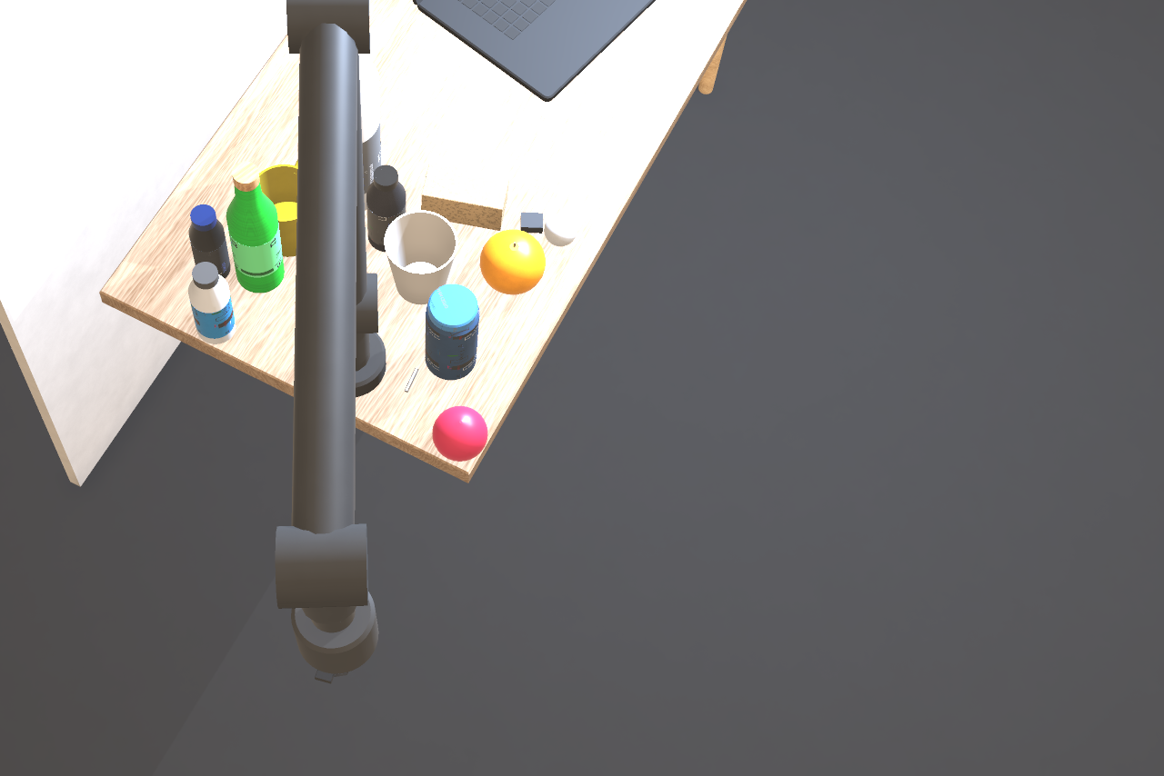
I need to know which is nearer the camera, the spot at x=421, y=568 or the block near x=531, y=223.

the block near x=531, y=223

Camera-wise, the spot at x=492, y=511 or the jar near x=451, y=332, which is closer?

the jar near x=451, y=332

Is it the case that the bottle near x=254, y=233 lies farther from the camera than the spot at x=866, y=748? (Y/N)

N

